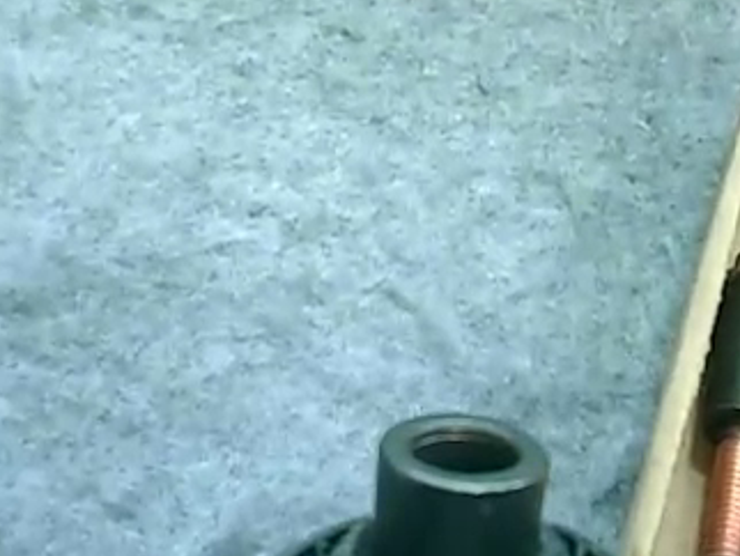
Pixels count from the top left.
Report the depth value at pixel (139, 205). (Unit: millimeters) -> 264mm
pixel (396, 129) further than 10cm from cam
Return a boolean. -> true
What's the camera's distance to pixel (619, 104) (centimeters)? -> 27.6cm
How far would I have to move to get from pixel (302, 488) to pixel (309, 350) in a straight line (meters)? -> 0.034m
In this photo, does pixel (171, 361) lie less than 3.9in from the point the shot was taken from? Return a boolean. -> false
